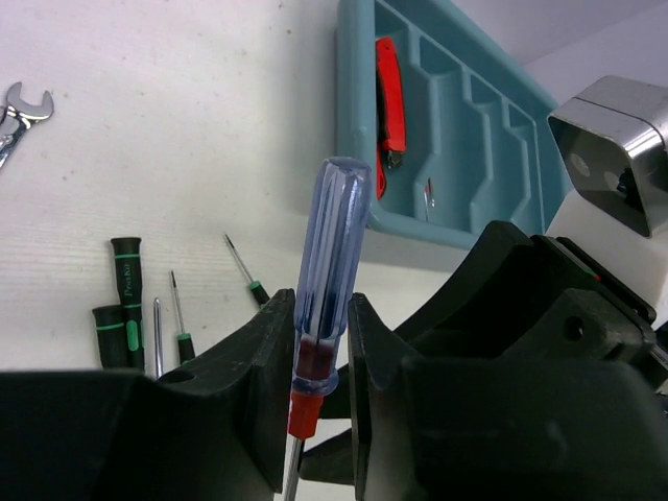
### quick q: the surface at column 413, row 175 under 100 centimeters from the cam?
yes

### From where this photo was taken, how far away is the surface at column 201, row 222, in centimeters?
The camera is 33.4 centimeters from the surface at column 201, row 222.

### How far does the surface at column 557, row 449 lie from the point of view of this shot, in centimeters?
Roughly 3.0 centimeters from the viewpoint.

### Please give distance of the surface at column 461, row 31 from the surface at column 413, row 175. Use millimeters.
I get 212 millimeters.

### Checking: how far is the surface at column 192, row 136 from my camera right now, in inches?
I'd say 13.3 inches.

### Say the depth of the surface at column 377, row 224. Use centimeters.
Its depth is about 34.7 centimeters.

